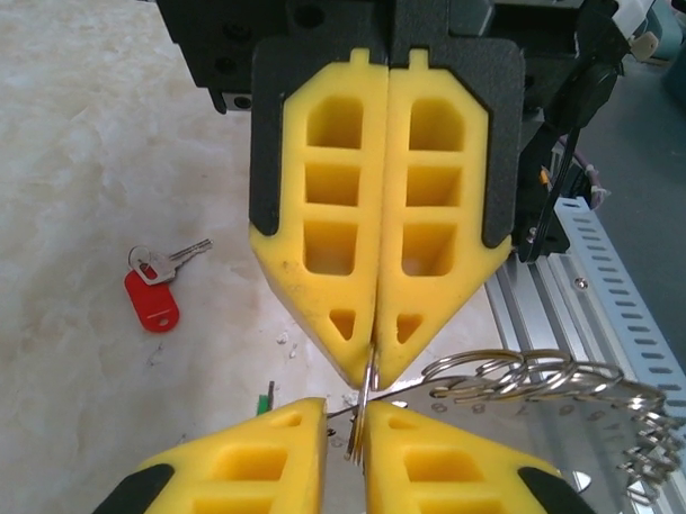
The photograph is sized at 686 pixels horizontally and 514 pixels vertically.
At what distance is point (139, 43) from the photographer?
446 millimetres

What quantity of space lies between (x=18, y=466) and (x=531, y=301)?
0.318 metres

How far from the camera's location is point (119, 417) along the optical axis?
223 millimetres

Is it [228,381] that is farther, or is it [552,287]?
[552,287]

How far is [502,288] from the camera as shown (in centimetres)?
32.6

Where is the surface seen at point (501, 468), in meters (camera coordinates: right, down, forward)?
(0.023, 0.031, 0.065)

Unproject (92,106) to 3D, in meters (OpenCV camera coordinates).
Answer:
(-0.212, -0.128, 0.372)

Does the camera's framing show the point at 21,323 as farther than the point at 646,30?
No

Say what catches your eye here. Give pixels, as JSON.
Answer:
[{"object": "thin grey metal keyring", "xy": [529, 380]}]

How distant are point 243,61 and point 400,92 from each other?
51mm

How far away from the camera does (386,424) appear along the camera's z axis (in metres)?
0.079

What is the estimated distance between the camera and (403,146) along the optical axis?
8.4 cm

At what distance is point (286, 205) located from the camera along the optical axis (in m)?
0.084

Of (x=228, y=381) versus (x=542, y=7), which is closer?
(x=542, y=7)

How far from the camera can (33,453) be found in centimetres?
20.6

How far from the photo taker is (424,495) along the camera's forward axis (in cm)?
5.9

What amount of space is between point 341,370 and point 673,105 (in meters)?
0.693

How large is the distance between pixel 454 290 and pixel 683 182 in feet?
1.685
